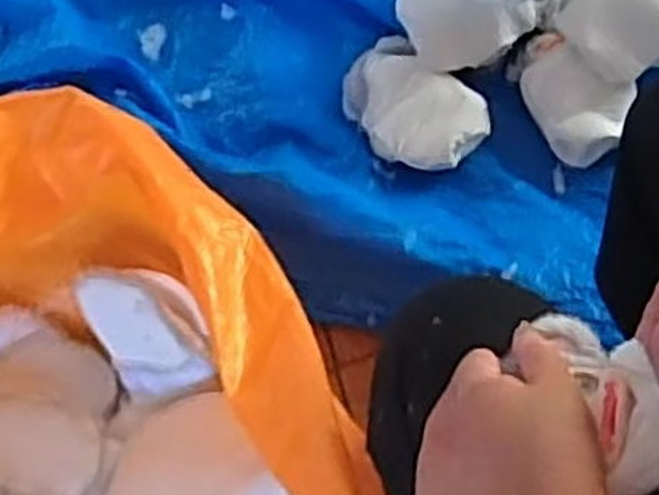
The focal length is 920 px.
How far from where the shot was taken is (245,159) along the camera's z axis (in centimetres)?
105.8

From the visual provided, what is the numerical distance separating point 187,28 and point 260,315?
21.50 inches

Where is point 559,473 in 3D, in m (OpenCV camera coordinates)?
(0.104, 0.102, 0.418)

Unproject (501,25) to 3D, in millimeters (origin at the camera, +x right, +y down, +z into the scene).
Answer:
(190, -248, 1005)

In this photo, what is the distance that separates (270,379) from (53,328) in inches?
13.97

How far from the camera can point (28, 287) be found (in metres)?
1.042

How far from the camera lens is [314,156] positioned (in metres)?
1.036

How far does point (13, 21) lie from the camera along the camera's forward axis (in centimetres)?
121.8

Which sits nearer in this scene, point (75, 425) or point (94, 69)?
point (75, 425)

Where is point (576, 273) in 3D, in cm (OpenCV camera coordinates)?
(24.2, 2.8, 89.4)

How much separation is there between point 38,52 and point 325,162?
0.387 metres

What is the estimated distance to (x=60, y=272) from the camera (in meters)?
1.028

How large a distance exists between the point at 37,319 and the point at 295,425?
0.392 metres

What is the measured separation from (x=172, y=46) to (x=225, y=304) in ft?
1.721

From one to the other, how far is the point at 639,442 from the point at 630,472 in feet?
0.047

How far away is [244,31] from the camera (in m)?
1.180

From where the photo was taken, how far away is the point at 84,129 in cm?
87.3

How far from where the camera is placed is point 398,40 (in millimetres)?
1065

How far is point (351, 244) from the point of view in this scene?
964 millimetres
